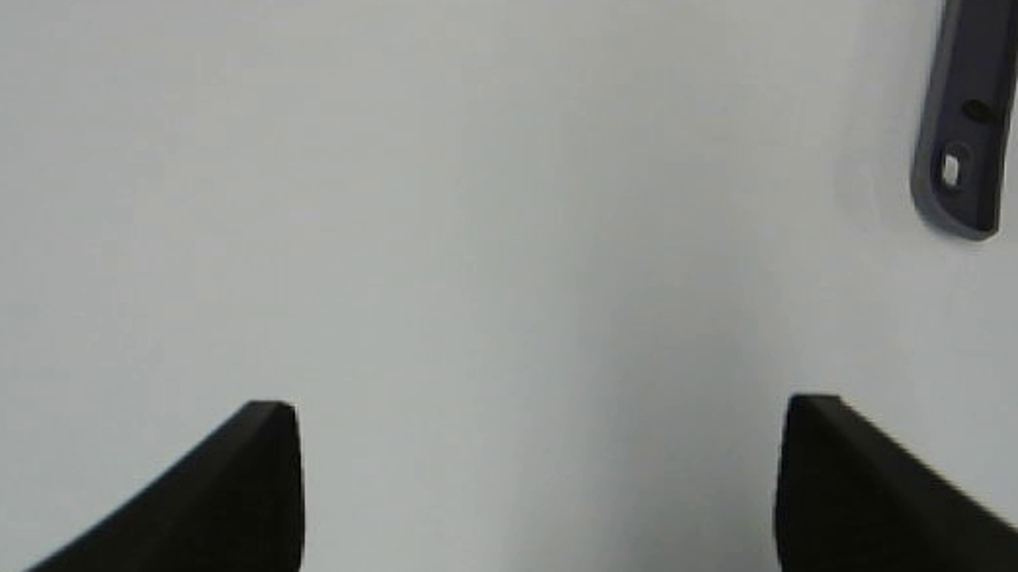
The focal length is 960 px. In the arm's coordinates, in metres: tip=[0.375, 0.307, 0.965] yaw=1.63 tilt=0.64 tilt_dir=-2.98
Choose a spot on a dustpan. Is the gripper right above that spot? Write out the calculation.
Dustpan: at (979, 120)
Spot straight below the gripper: (568, 479)
Offset right in the picture ≈ 0.160 m
Offset up in the picture ≈ 0.139 m
Picture right, in the arm's axes = (cos(yaw), sin(yaw)) = (cos(1.63), sin(1.63)) = (-0.059, 0.998)
Picture up, in the arm's axes = (-sin(yaw), cos(yaw)) = (-0.998, -0.059)
Move = offset right · picture right + offset up · picture up = 0.160 · (-0.059, 0.998) + 0.139 · (-0.998, -0.059) = (-0.148, 0.151) m
Goal = tip + move = (0.375, 0.307) + (-0.148, 0.151) = (0.227, 0.458) m
Distance to move = √((-0.148)² + 0.151²) = 0.211 m
Lined up (within 0.02 m)? 0.211 ≥ 0.02, so no
